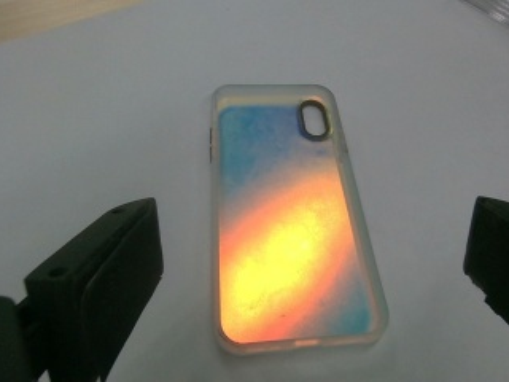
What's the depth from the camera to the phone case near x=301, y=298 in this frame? The camera is 15.6 cm from the phone case near x=301, y=298.
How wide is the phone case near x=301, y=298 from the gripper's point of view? Looks like 7.6 cm.
